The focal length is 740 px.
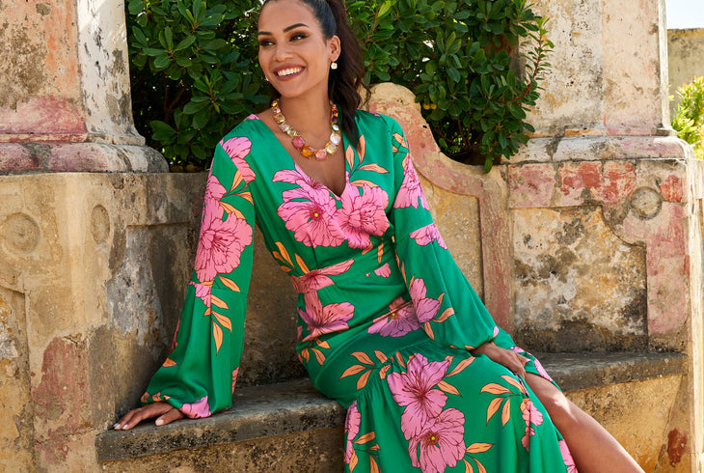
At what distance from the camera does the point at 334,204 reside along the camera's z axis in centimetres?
251

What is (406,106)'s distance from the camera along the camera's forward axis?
309cm

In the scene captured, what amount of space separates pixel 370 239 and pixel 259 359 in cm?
69

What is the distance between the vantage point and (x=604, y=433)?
6.98ft

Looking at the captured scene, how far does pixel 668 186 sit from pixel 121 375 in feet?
7.48

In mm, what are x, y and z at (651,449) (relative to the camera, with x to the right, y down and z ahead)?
(1262, 896, 3121)

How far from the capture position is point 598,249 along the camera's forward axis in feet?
10.4

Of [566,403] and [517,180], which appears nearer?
[566,403]

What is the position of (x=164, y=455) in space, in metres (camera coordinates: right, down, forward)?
(-0.57, 0.66, 2.25)

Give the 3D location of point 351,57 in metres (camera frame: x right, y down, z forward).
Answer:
(0.00, -0.66, 2.73)

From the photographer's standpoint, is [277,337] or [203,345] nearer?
[203,345]

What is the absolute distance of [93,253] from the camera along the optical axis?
2201 millimetres

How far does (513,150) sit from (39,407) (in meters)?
2.07

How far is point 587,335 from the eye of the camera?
3.21 m

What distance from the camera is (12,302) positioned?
2.18 m

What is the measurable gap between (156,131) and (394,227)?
0.97 m

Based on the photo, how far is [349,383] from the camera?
7.80 ft

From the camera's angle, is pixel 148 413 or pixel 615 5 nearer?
pixel 148 413

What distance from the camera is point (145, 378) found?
2490 mm

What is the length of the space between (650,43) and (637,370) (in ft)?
4.53

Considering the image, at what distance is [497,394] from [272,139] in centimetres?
113
